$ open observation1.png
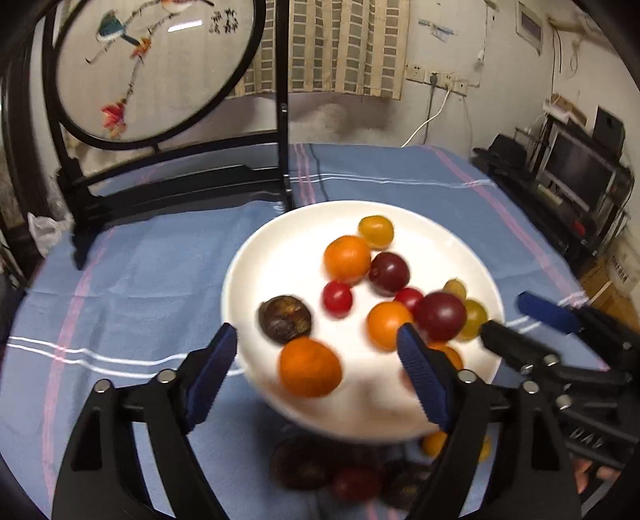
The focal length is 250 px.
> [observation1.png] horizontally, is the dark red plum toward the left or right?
Right.
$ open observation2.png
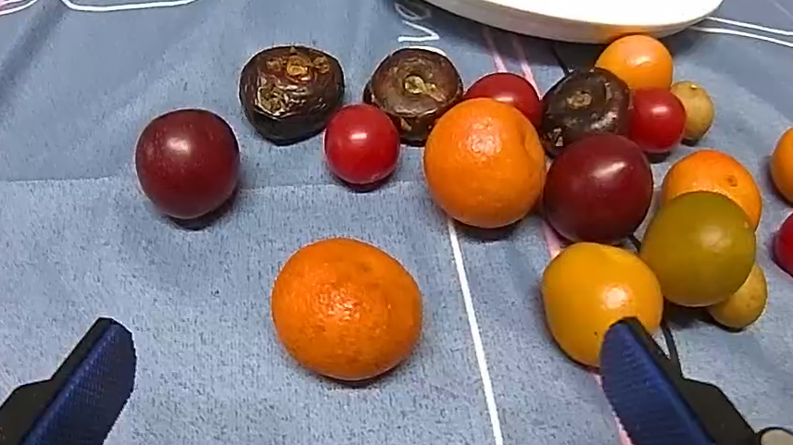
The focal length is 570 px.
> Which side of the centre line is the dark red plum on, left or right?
Left.
